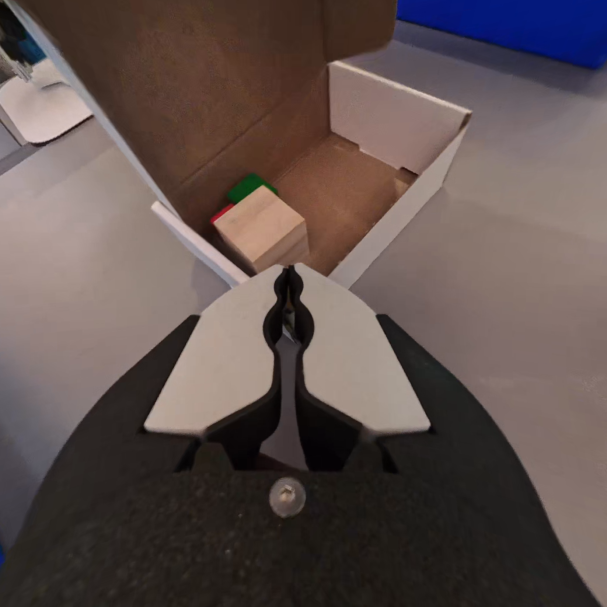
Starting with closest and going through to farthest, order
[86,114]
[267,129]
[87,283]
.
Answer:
1. [267,129]
2. [87,283]
3. [86,114]

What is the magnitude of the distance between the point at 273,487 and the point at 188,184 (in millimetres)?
165

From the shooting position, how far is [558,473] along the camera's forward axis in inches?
5.65

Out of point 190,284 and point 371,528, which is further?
point 190,284

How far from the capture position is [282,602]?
4.1 centimetres

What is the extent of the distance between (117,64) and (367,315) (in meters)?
0.133

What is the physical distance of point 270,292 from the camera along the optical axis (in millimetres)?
105

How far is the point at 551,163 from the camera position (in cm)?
20.8

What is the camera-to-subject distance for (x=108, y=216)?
239 mm

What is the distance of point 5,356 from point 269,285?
21.9 centimetres

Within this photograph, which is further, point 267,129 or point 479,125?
point 479,125

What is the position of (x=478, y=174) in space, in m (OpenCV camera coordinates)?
(0.123, -0.092, 0.211)

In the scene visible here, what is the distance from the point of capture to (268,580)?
42 mm

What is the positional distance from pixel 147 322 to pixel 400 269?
0.561ft

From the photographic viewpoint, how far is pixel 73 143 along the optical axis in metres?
0.283

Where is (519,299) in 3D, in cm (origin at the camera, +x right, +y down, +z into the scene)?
(12.2, -0.3, 17.5)

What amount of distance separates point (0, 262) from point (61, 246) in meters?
0.054

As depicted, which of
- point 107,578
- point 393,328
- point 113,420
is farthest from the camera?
point 393,328

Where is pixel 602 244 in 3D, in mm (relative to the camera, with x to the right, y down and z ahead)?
(176, -36, 182)

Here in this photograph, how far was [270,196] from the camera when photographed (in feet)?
0.559

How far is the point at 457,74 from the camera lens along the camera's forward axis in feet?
0.830

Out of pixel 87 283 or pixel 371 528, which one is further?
pixel 87 283

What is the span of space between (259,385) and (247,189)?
152 millimetres
